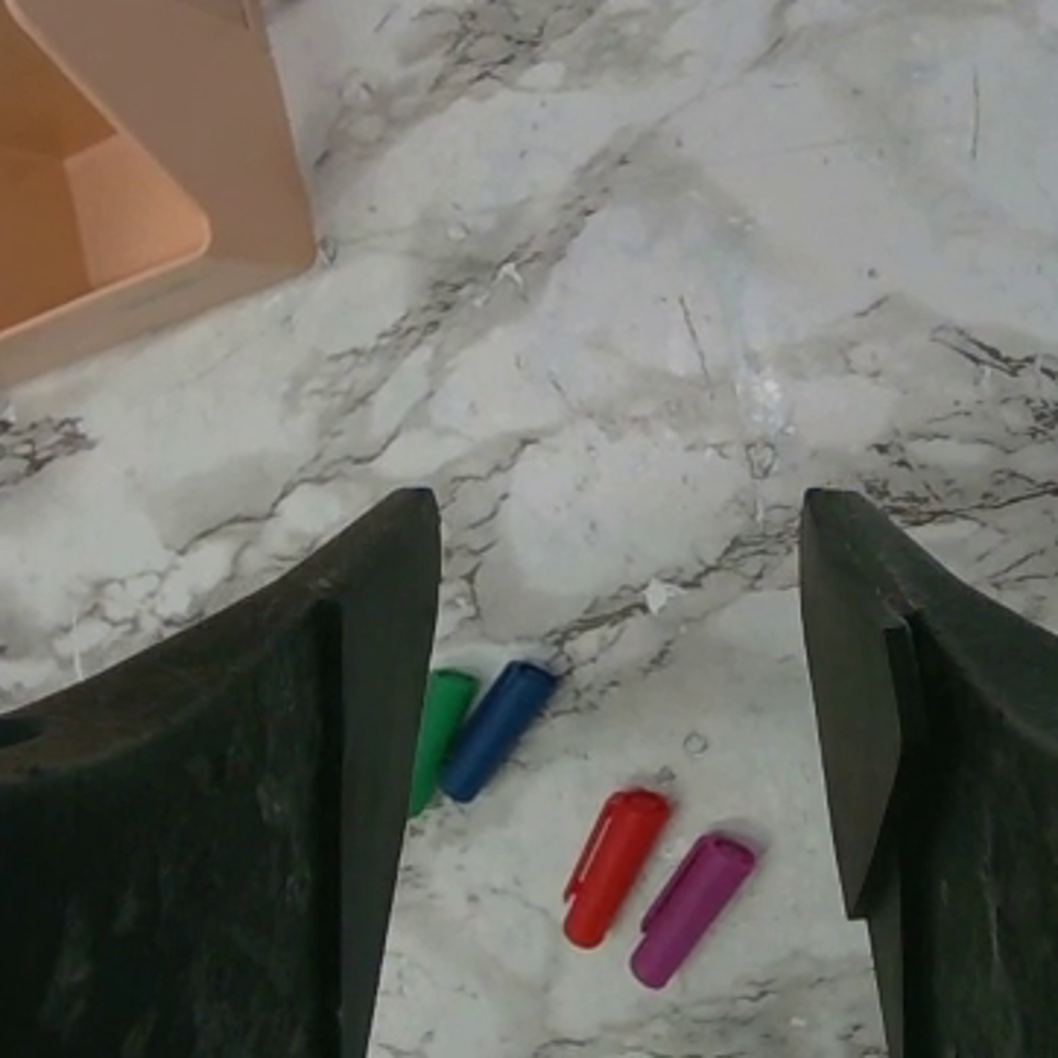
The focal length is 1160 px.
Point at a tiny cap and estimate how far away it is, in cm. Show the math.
Location: (612, 860)
Edges: (570, 943), (647, 789)
Span in pixels = sqrt((647 - 570)**2 + (943 - 789)**2) = 172 px
Real span ~ 4.4 cm
Distance = focal length * real span / span in pixels = 1160 * 4.4 / 172 = 29.7 cm
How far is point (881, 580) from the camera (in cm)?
10.7
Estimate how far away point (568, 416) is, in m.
0.294
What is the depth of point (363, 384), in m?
0.316
